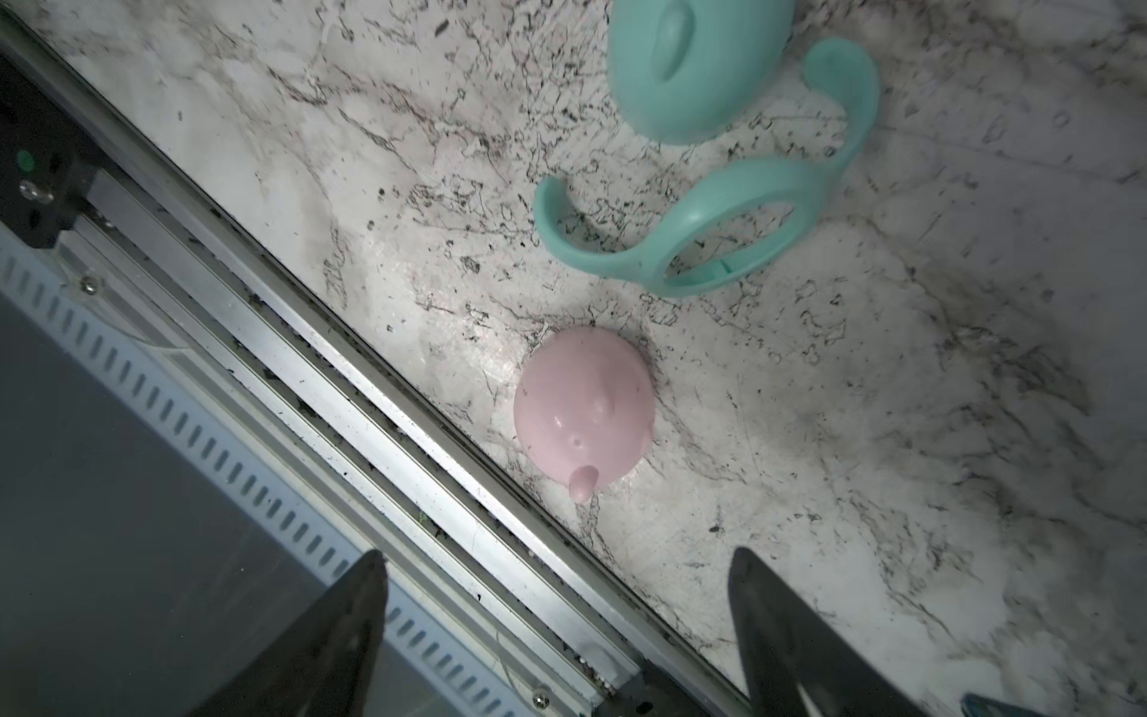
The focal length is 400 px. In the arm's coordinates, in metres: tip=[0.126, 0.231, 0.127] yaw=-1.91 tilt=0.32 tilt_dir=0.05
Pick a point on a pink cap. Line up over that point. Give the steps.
Pink cap: at (585, 411)
Going straight down, the gripper lands at: (582, 453)
Offset right in the picture ≈ 0.002 m
Offset up in the picture ≈ 0.016 m
Picture right, in the arm's axes = (cos(yaw), sin(yaw)) = (cos(-1.91), sin(-1.91)) = (-0.333, -0.943)
Picture up, in the arm's axes = (-sin(yaw), cos(yaw)) = (0.943, -0.333)
Move = offset right × picture right + offset up × picture up = 0.002 × (-0.333, -0.943) + 0.016 × (0.943, -0.333) = (0.014, -0.007) m
Target = tip + move = (0.126, 0.231) + (0.014, -0.007) = (0.140, 0.224) m
Length of the move = √(0.014² + (-0.007)²) = 0.016 m
Lined up before the move (within 0.02 m)? 0.016 < 0.02, so yes
